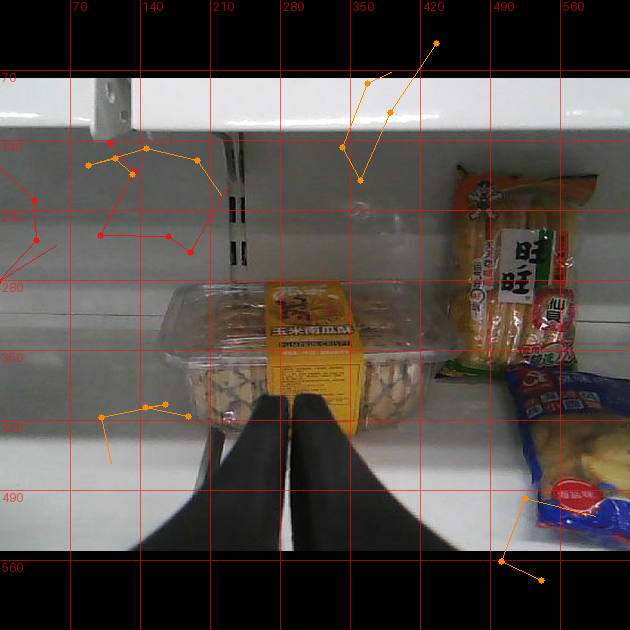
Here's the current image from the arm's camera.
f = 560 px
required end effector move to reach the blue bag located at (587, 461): right 209 mm, down 179 mm, forward 224 mm
